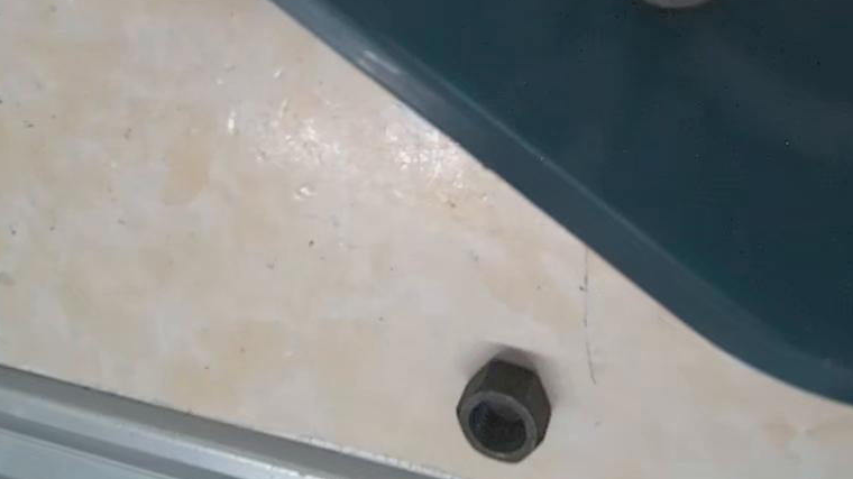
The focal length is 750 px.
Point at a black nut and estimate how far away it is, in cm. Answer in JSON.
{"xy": [502, 411], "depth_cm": 19.8}
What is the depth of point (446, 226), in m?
0.19
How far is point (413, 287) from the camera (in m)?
0.20
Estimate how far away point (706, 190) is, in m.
0.12
